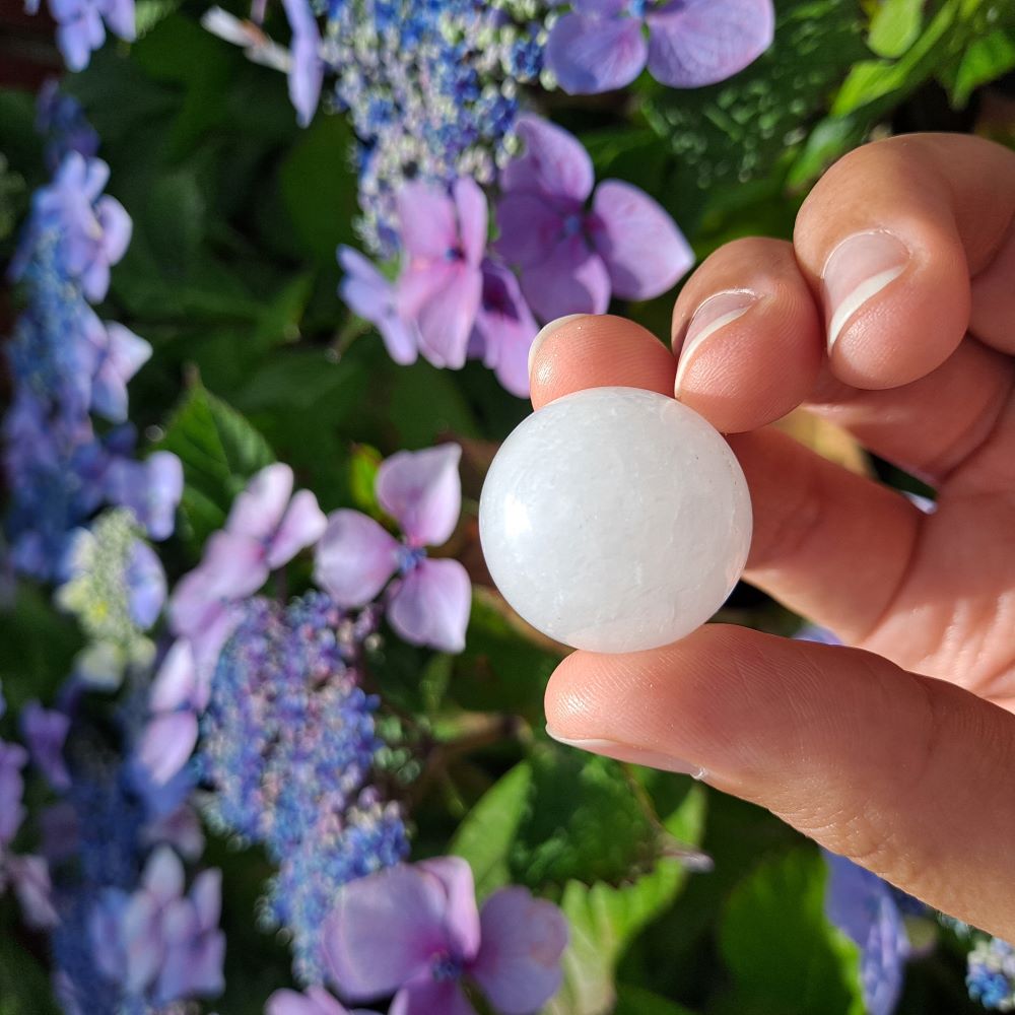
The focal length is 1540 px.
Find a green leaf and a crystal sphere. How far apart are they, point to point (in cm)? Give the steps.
Green leaf: pixel (212, 459), depth ≈ 28.8 cm
Crystal sphere: pixel (615, 520), depth ≈ 18.0 cm
Gap in the image plane ≈ 6.9 cm
Depth gap = 28.8 − 18.0 = 10.8 cm
Distance = √(gap in the image plane² + depth gap²) = √(6.9² + 10.8²) = 12.8 cm
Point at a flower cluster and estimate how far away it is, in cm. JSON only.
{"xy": [298, 760], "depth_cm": 25.4}
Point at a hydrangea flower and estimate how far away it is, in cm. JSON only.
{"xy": [407, 558], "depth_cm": 24.9}
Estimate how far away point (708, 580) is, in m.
0.18
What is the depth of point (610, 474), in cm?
18.0
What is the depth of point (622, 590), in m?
0.18
